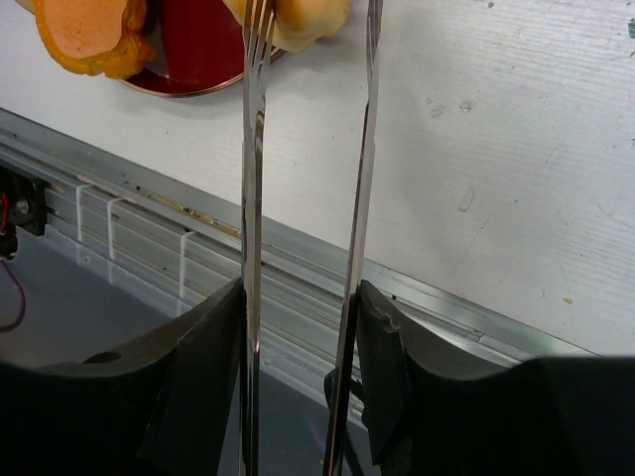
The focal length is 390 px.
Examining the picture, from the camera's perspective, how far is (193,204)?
1.112ft

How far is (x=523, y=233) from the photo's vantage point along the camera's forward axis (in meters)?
0.212

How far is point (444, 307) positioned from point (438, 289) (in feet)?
0.051

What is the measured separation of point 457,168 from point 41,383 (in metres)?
0.217

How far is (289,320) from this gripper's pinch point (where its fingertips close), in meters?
0.174

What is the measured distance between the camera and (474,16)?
0.196m

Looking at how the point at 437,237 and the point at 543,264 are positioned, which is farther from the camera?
the point at 437,237

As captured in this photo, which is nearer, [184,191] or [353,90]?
[353,90]

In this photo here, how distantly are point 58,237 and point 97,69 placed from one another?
0.829ft

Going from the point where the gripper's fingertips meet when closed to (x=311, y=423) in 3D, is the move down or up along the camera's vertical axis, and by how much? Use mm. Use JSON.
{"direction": "down", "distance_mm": 139}

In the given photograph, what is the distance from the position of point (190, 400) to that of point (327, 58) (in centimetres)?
21.8

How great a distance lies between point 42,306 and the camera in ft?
1.656

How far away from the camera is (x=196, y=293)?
358 mm

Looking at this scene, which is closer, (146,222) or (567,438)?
(567,438)

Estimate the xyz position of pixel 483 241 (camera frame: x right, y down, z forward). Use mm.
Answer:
(96, -1, 223)

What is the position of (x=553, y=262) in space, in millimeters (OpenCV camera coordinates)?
(128, 10, 209)

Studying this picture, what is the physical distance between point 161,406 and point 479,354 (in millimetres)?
230

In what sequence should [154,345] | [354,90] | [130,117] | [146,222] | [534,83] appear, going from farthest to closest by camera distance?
1. [146,222]
2. [130,117]
3. [354,90]
4. [534,83]
5. [154,345]

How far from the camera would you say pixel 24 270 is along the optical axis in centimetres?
50.0

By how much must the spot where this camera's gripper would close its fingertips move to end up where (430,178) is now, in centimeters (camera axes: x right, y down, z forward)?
(7.2, -5.5, 7.9)

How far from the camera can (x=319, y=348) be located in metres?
0.308

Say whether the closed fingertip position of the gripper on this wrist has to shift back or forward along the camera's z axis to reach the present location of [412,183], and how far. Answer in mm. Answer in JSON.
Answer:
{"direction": "forward", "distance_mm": 85}

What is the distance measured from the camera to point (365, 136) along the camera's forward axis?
0.771 feet

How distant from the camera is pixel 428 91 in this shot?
0.710ft

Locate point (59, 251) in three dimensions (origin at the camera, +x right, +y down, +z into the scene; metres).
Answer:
(-0.301, 0.009, 0.447)

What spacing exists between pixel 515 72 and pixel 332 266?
16.3cm

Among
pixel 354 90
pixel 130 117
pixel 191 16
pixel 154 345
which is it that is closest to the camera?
pixel 154 345
